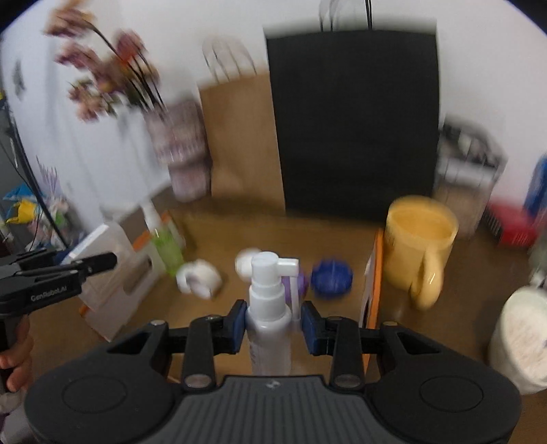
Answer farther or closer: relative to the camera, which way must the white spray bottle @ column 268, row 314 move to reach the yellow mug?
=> farther
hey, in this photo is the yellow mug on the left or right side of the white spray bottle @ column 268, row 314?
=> right
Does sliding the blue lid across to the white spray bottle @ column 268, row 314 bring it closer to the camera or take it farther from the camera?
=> closer
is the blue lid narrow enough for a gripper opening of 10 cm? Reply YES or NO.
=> YES
